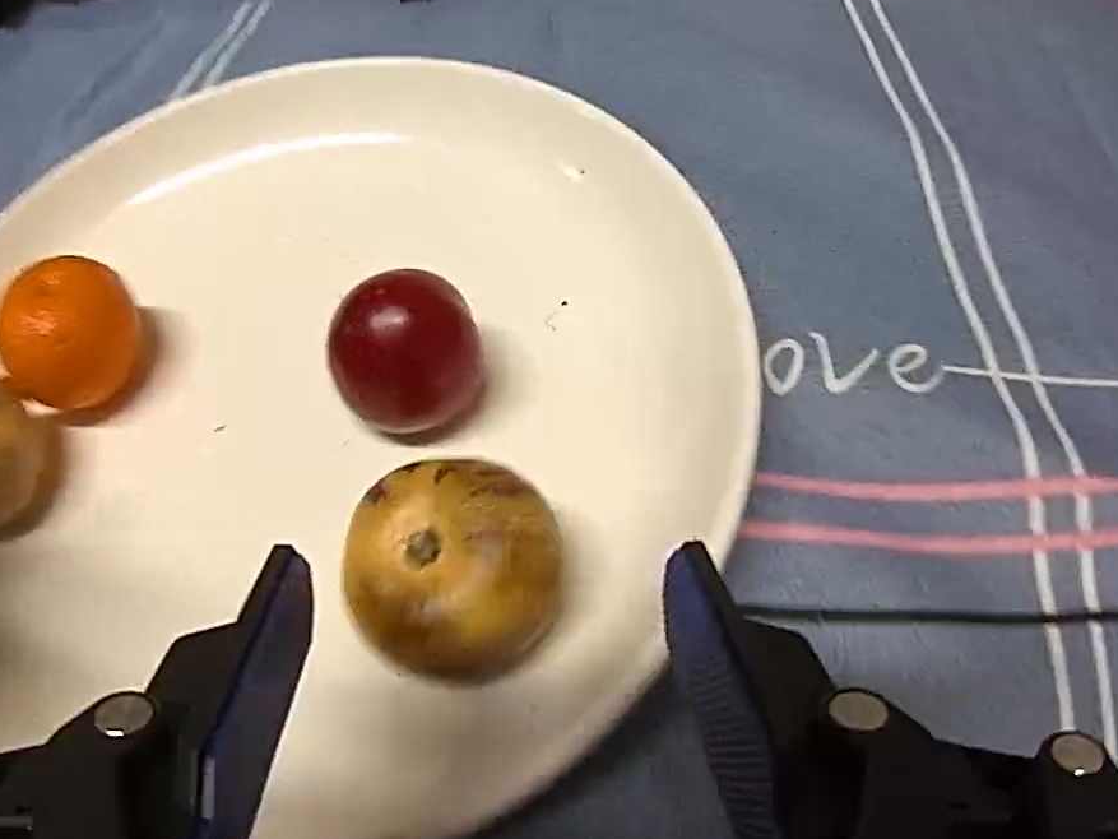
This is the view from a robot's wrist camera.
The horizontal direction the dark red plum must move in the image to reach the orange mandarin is left.
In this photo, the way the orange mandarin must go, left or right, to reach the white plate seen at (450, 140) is right.
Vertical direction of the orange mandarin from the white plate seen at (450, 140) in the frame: down
